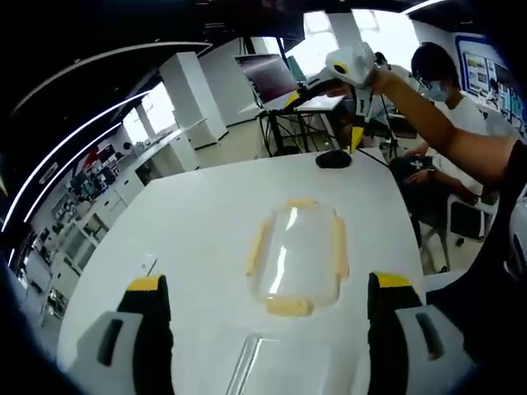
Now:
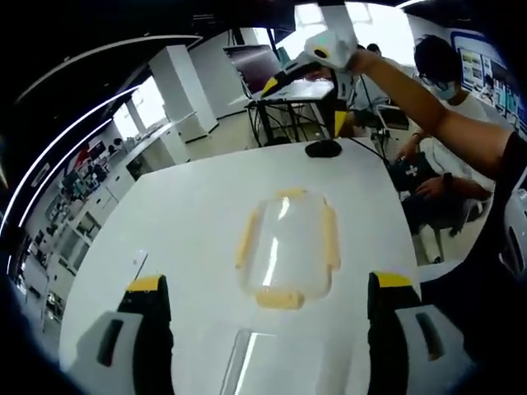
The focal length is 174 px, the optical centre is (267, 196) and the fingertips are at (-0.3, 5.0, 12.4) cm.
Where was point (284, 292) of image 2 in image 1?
[294, 300]
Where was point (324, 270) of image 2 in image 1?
[333, 279]
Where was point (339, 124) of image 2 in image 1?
[356, 140]
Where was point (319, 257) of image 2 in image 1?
[328, 267]
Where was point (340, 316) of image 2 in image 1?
[348, 323]
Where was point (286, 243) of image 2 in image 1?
[294, 252]
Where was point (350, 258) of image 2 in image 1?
[358, 267]
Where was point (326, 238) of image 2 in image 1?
[335, 248]
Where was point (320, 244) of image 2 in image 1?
[329, 254]
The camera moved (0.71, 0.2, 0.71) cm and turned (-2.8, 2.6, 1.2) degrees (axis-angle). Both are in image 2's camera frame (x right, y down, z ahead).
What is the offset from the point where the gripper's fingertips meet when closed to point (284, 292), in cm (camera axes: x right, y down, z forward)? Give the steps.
In image 1: (294, 300)
Lens distortion: too large to triangulate
Depth by eye ≈ 21.9 cm
Right of the camera ≈ 2.4 cm
Down from the camera ≈ 13.7 cm
Offset = (right, down, depth) − fingertips = (2.4, 13.7, 21.9) − (-0.3, 5.0, 12.4) = (2.7, 8.7, 9.5) cm
If I closed now, would that point be between the fingertips? no
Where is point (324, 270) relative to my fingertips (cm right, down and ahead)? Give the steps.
In image 1: (333, 279)
Lens distortion: too large to triangulate
Depth by eye ≈ 22.5 cm
Right of the camera ≈ 8.2 cm
Down from the camera ≈ 10.6 cm
Offset = (right, down, depth) − fingertips = (8.2, 10.6, 22.5) − (-0.3, 5.0, 12.4) = (8.5, 5.6, 10.1) cm
If I closed now, would that point be between the fingertips? no
